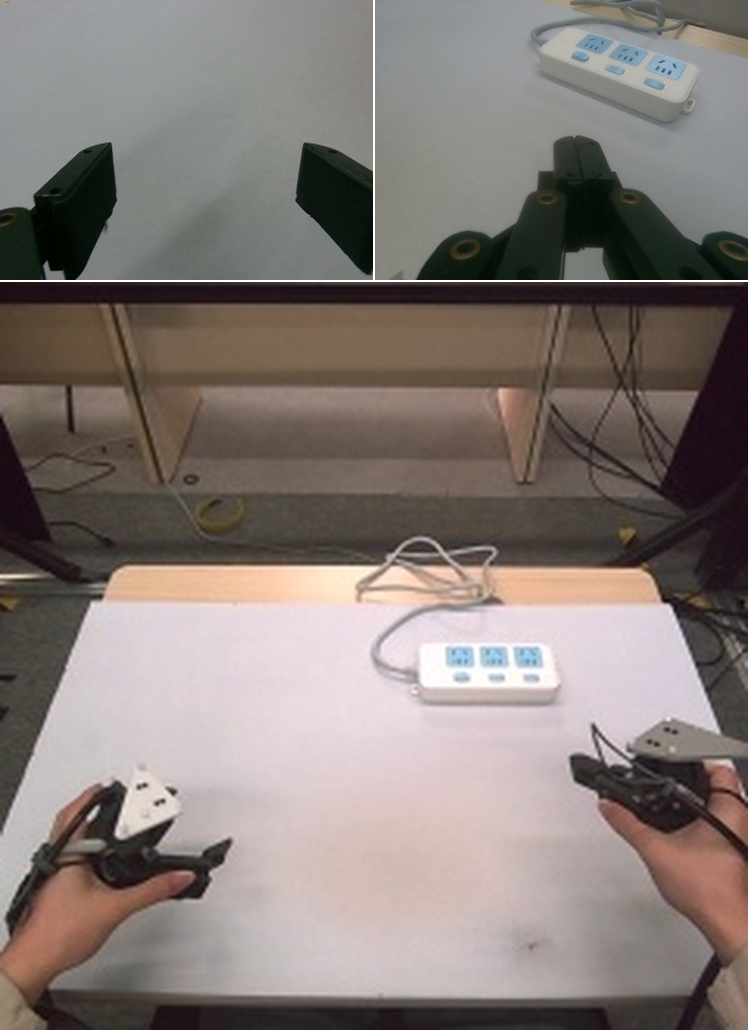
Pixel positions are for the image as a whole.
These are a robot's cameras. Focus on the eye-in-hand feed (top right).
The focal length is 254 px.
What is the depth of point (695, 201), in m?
0.20
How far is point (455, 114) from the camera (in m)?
0.27
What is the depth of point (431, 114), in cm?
26.8
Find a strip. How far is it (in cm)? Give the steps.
Location: (616, 64)
Opposite edges: (545, 43), (688, 96)
Span in the image = √((688 - 545)² + (96 - 43)²) = 153 px
Actual span ≈ 16.5 cm
Depth = focal length × actual span / span in the image = 254 × 16.5 / 153 = 27.4 cm
